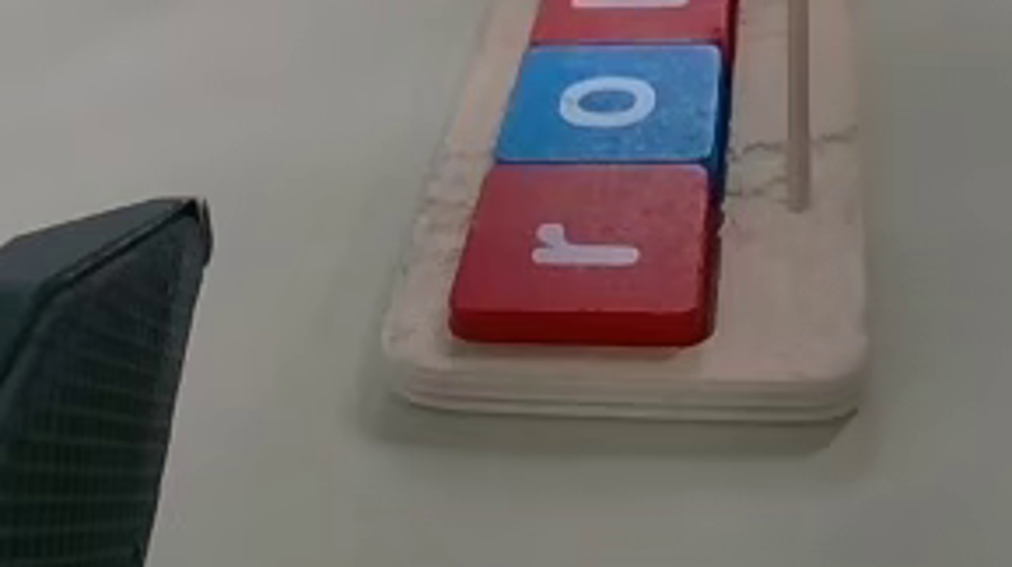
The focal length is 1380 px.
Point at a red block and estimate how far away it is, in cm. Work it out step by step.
Position in the image: (590, 253)
Endpoints: (463, 255), (712, 255)
Size in pixels = 712 − 463 = 249 px
Real size ≈ 3.2 cm
Depth = focal length × real size / size in pixels = 1380 × 3.2 / 249 = 17.7 cm
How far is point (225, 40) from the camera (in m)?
0.262
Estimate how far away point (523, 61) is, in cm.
21.9
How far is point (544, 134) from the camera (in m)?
0.200
